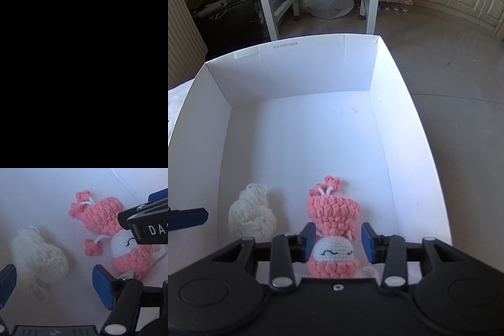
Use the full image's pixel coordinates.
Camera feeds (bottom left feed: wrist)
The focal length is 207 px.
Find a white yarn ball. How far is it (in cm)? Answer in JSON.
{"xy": [38, 257], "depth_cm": 20.3}
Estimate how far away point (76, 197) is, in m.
0.277
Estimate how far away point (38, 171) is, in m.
0.300
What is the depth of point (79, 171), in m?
0.309
